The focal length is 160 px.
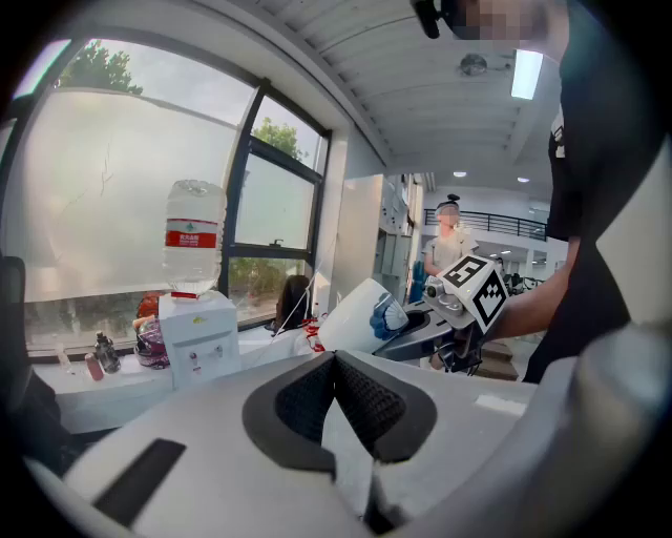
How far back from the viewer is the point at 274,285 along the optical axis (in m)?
1.557

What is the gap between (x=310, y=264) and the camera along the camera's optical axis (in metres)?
1.743

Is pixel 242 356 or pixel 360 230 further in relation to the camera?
pixel 360 230

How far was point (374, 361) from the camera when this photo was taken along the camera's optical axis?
0.280 ft

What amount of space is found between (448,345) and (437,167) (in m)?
2.976

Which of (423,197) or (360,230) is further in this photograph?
(423,197)

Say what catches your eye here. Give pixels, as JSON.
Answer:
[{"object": "white water dispenser", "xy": [198, 343]}]

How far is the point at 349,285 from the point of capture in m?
1.496

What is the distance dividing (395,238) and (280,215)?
1.129m

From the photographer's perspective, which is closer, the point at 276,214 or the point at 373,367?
the point at 373,367

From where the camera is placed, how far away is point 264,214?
4.064 ft

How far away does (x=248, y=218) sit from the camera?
1135 millimetres

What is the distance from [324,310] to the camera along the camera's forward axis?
160.7 cm

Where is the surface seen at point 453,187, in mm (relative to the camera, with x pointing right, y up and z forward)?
(4202, 2888, 4494)

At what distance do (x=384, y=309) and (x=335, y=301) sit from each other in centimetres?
146.1

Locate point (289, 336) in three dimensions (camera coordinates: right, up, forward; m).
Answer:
(-0.382, -0.574, 1.249)

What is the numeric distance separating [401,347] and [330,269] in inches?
57.38

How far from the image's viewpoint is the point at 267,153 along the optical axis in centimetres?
108.9
